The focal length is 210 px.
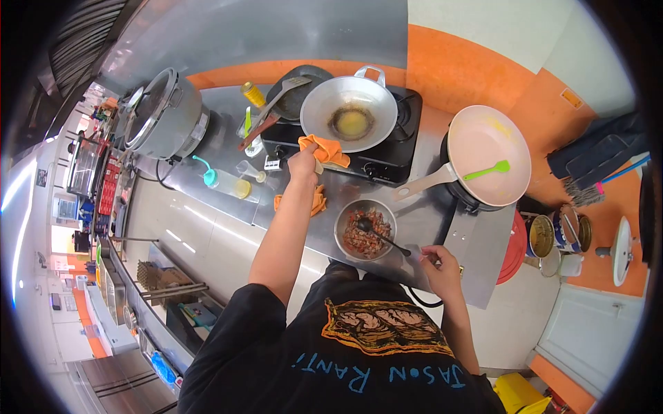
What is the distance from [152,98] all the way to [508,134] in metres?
1.473

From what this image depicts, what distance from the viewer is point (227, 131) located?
3.482 ft

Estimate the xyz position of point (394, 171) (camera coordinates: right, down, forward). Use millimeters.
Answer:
(210, -141, 678)

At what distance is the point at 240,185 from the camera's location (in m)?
0.867

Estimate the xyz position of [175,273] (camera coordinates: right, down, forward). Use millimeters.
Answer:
(-1677, 636, 1776)

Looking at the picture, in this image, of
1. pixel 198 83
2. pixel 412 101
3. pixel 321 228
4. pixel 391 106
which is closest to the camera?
pixel 391 106

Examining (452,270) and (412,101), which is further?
(412,101)

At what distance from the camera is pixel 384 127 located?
1.898ft

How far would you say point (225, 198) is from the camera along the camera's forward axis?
91.9 centimetres

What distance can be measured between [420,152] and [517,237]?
915 mm

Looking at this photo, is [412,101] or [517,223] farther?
[517,223]

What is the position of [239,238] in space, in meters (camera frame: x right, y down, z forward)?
(-0.830, 0.216, 1.801)

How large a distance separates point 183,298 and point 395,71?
2.441m

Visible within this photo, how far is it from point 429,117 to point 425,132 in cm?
7.9

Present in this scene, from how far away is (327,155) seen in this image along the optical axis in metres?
0.504

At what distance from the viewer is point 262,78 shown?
1068mm

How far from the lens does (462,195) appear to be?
1.775 feet

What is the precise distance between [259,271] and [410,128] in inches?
24.00

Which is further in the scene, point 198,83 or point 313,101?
point 198,83

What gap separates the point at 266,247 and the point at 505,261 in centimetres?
131.5

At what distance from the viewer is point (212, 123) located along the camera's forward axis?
1.035m

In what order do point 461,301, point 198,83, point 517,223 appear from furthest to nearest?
point 198,83 > point 517,223 > point 461,301

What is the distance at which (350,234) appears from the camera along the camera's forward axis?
0.716 metres
